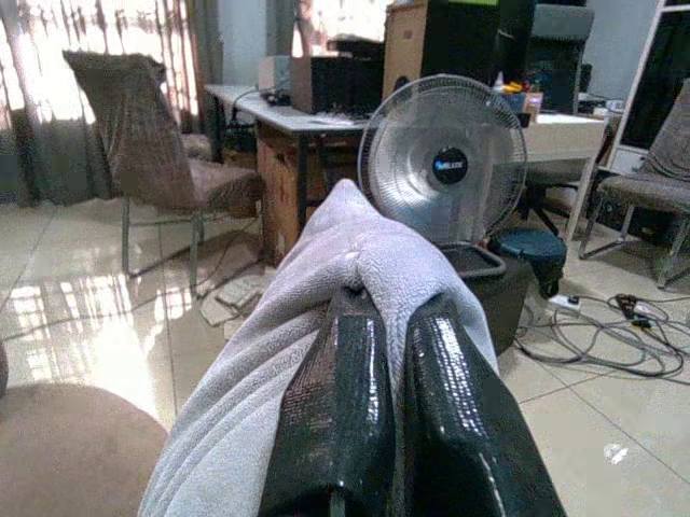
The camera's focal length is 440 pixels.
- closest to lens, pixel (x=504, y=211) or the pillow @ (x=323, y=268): The pillow @ (x=323, y=268).
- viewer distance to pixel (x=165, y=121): 124.4 centimeters.
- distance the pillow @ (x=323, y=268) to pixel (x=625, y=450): 121.3 centimeters.
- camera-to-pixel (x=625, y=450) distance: 102.3 centimeters.
